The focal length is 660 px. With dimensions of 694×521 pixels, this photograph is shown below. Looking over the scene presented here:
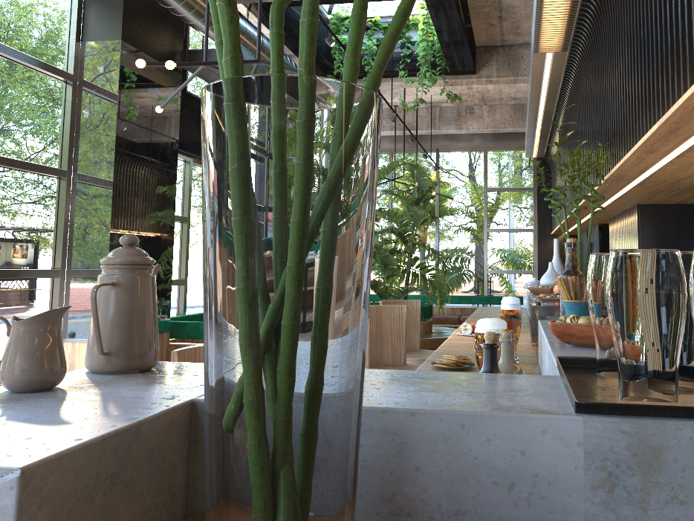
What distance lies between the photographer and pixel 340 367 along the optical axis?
678 millimetres

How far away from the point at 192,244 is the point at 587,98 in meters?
4.69

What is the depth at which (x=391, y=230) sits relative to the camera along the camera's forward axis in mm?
9304

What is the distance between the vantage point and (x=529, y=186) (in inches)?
500

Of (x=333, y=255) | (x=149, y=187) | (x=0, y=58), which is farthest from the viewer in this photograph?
(x=149, y=187)

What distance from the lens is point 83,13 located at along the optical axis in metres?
5.72

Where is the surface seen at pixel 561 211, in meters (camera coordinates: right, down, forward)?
(3.27, -0.74, 9.82)

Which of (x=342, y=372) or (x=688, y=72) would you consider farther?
(x=688, y=72)

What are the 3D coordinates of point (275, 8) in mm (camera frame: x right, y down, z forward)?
(-95, -331, 852)

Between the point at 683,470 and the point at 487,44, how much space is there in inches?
342

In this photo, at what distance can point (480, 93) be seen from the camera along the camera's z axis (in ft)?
36.9

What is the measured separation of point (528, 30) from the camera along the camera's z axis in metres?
8.14

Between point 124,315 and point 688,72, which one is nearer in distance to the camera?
point 124,315

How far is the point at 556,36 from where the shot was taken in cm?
254

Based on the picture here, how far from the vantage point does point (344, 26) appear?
28.8ft

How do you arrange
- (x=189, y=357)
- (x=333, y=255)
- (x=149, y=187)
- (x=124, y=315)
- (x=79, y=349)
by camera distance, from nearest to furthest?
(x=333, y=255) → (x=124, y=315) → (x=189, y=357) → (x=79, y=349) → (x=149, y=187)

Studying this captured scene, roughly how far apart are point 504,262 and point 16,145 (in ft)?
31.2

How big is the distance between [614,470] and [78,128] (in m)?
5.71

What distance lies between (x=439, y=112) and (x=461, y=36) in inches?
196

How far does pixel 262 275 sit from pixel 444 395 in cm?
42

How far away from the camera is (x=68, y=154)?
18.6 feet

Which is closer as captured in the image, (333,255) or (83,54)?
(333,255)

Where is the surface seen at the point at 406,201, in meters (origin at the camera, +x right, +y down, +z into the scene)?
(0.87, -0.88, 9.70)
